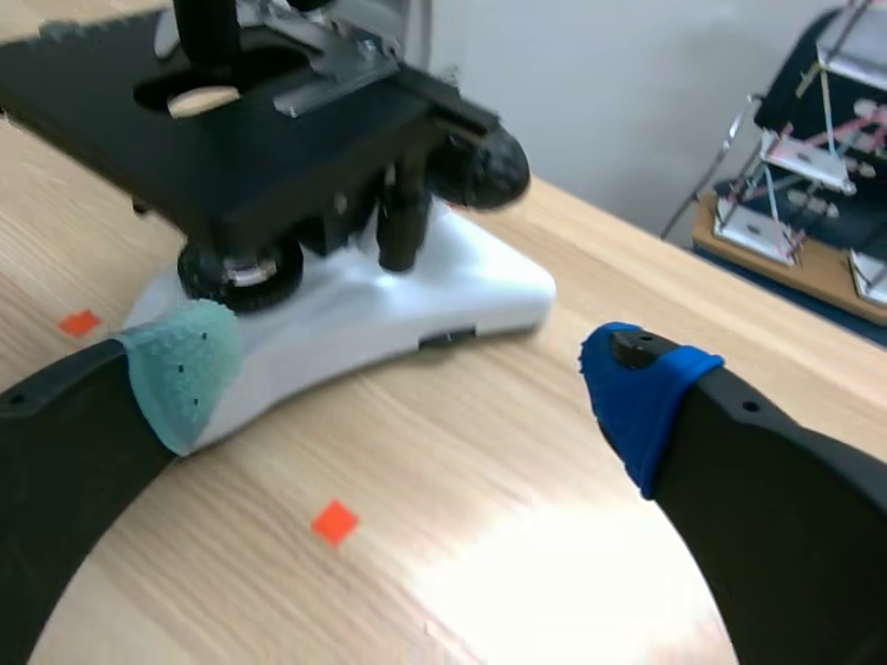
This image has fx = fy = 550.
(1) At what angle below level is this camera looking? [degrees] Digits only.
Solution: 48
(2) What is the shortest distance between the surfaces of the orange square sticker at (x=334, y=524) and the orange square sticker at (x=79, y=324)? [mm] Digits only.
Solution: 197
